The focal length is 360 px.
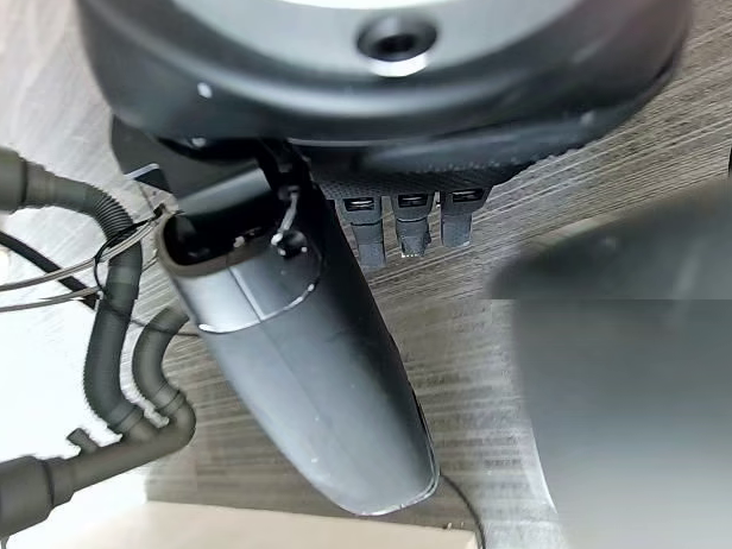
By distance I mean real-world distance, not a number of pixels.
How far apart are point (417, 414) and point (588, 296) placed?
0.12 m

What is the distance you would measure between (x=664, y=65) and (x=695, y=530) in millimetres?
171

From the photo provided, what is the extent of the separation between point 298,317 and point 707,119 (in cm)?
68.9

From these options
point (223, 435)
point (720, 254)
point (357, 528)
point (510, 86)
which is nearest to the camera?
point (510, 86)

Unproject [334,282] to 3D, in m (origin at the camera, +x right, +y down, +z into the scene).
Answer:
(-0.006, 0.002, 0.068)

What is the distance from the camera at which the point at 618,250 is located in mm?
163

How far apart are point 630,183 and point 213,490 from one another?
46.23 inches

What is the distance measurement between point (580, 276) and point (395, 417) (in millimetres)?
137

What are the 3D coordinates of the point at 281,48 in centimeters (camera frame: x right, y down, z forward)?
(-1.0, -2.6, 4.2)

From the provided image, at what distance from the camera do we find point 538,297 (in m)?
0.18

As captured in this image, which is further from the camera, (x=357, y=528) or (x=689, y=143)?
(x=357, y=528)

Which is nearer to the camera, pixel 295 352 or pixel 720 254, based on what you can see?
pixel 295 352

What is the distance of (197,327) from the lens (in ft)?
0.22

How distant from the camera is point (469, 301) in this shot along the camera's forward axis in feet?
2.07

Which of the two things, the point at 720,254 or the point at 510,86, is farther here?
the point at 720,254

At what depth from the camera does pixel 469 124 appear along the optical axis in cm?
5.3

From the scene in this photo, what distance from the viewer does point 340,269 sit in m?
0.07

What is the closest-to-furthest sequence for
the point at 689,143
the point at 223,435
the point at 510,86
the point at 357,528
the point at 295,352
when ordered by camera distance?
the point at 510,86, the point at 295,352, the point at 689,143, the point at 357,528, the point at 223,435

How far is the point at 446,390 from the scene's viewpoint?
2.125 ft

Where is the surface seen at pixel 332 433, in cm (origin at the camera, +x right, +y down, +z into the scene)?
(-0.7, 3.4, 7.5)

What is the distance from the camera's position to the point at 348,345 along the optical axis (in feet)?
0.23

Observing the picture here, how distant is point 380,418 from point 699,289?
0.470 ft

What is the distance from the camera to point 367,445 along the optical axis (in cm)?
7.8
